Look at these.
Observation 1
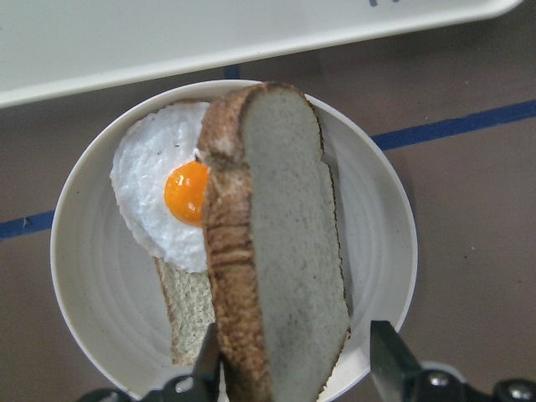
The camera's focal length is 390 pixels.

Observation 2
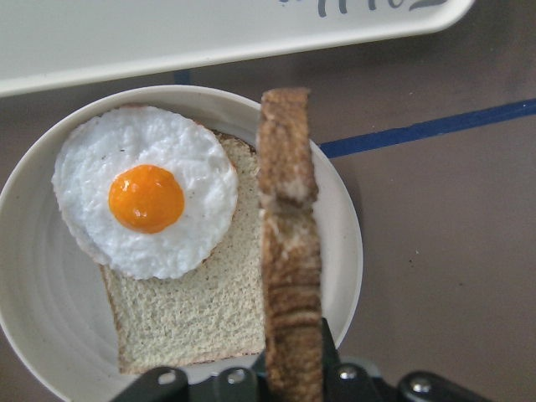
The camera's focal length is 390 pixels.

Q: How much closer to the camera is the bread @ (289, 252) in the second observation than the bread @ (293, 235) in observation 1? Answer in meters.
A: 0.056 m.
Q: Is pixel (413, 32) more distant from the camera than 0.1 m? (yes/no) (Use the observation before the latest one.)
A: Yes.
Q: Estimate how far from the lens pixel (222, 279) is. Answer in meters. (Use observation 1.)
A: ~0.122 m.
